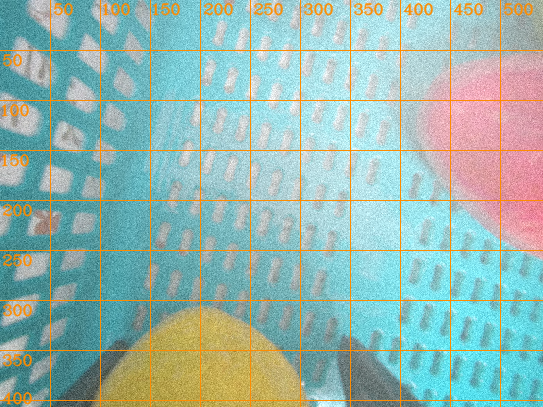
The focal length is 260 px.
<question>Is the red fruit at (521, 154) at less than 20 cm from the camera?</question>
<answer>Yes.</answer>
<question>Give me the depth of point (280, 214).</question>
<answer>10.4 cm.</answer>
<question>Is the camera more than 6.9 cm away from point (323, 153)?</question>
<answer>Yes.</answer>
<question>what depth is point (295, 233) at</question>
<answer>10.5 cm.</answer>
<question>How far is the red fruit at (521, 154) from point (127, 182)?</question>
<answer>12.4 cm.</answer>
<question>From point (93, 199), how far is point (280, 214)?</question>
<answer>6.7 cm.</answer>
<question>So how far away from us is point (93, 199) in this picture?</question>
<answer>7.8 cm.</answer>
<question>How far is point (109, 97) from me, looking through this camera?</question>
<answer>7.4 cm.</answer>
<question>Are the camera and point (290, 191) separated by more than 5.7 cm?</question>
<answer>Yes.</answer>
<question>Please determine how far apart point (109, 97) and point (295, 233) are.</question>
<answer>7.9 cm.</answer>
